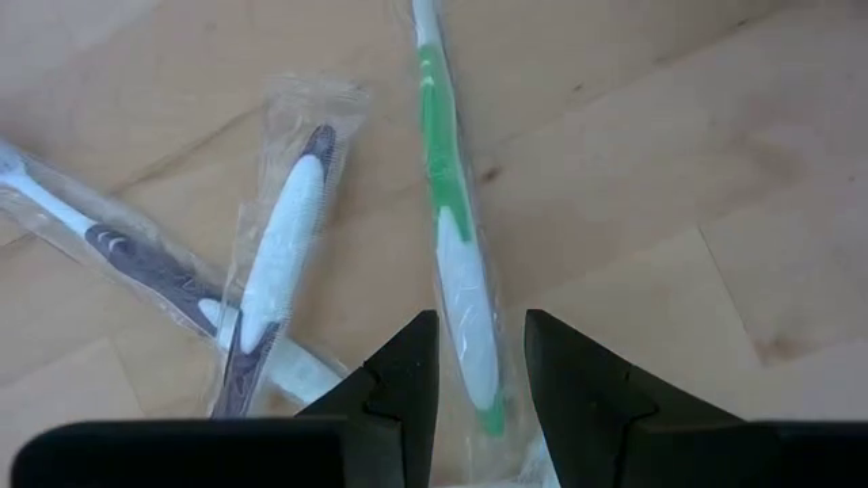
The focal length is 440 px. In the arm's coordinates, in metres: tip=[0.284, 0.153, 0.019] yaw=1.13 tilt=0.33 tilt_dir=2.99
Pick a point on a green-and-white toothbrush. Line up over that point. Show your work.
Green-and-white toothbrush: pixel (455, 258)
Spot straight below the gripper: (478, 311)
Error right in the image: about -0.006 m
Error up in the image: about 0.016 m
Image right, in the arm's axes = (cos(yaw), sin(yaw)) = (cos(1.13), sin(1.13)) = (0.427, 0.904)
Image up, in the arm's axes = (-sin(yaw), cos(yaw)) = (-0.904, 0.427)
Move = error right * image right + error up * image up = -0.006 * (0.427, 0.904) + 0.016 * (-0.904, 0.427) = (-0.017, 0.001) m
New position = tip + move = (0.284, 0.153) + (-0.017, 0.001) = (0.267, 0.154) m
Length of the move = sqrt((-0.017)^2 + 0.001^2) = 0.017 m
Lined up before moving (within 0.02 m)? 0.017 < 0.02, so yes
